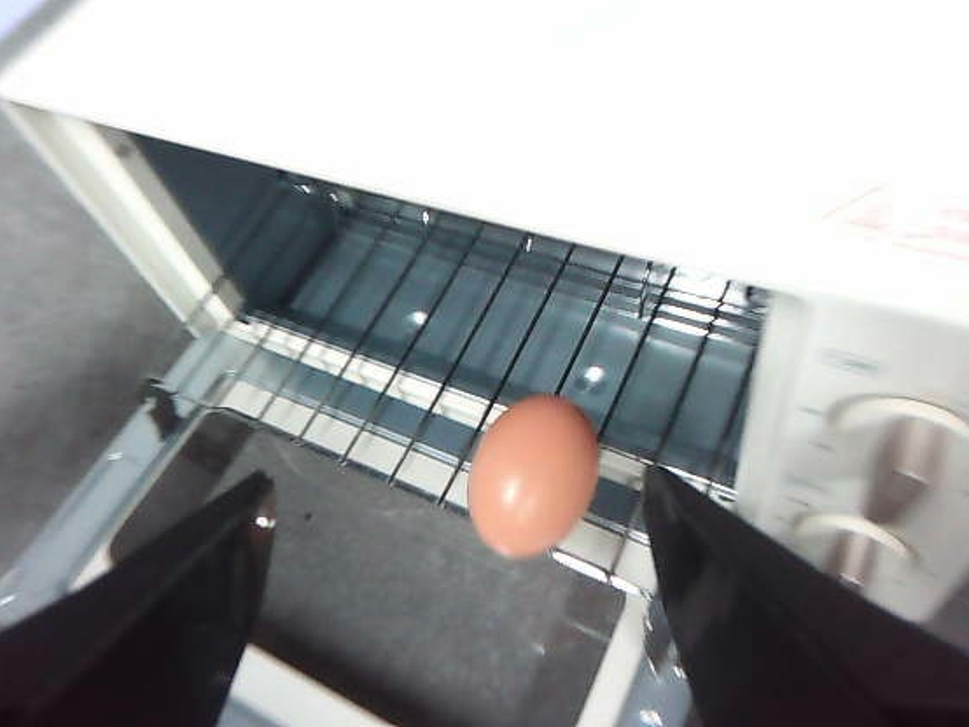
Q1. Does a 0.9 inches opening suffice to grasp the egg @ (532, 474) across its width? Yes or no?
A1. no

